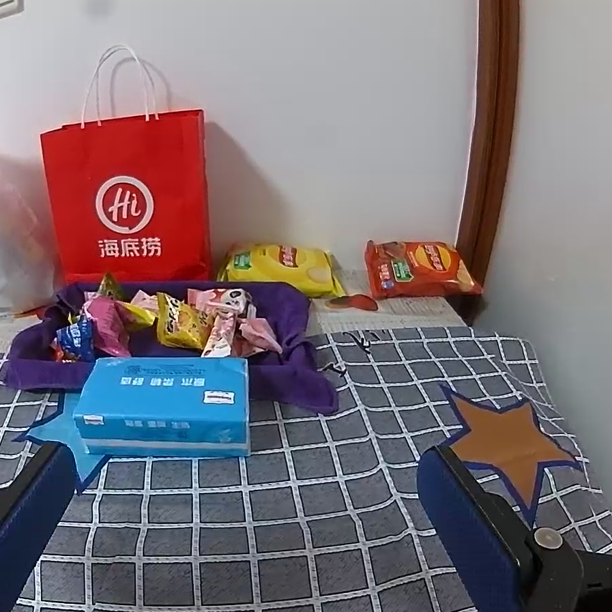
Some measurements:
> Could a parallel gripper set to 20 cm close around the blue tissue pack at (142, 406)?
yes
